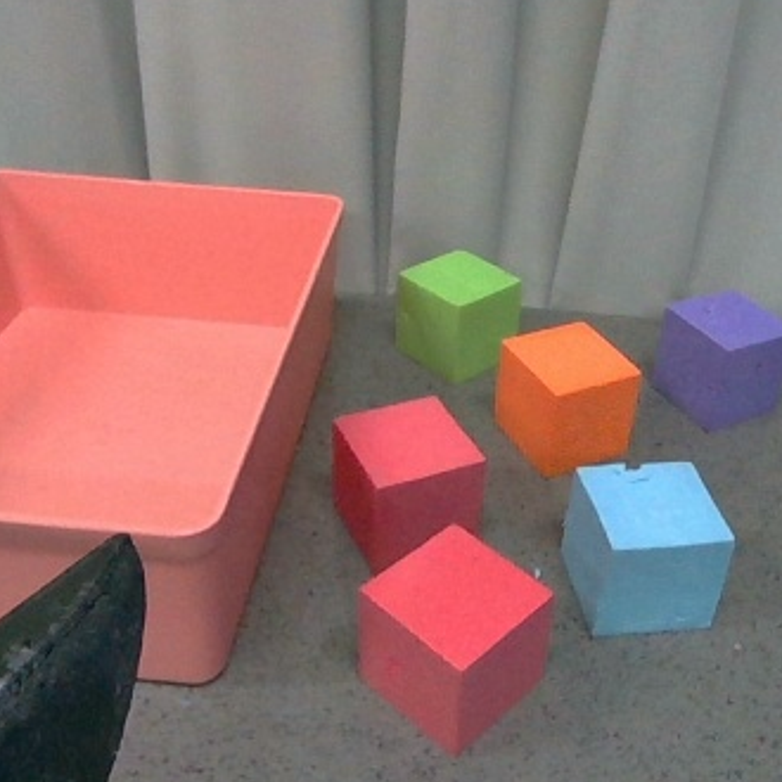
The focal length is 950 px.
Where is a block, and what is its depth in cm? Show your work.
Pixel: (453, 624)
Edges: (386, 698), (517, 567)
Apparent span = sqrt((517 - 386)^2 + (698 - 567)^2) = 185 px
Physical span ≈ 8.1 cm
Distance from the camera = focal length * physical span / apparent span = 950 * 8.1 / 185 = 41.6 cm
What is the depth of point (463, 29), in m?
0.603
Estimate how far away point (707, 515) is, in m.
0.445
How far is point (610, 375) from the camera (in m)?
0.544
